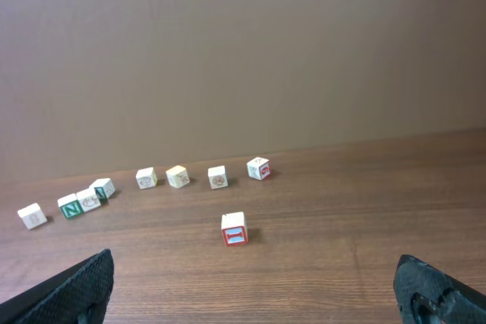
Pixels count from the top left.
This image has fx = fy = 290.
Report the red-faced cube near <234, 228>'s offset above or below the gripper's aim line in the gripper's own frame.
Down: 6.3 inches.

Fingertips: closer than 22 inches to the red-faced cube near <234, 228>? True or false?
True.

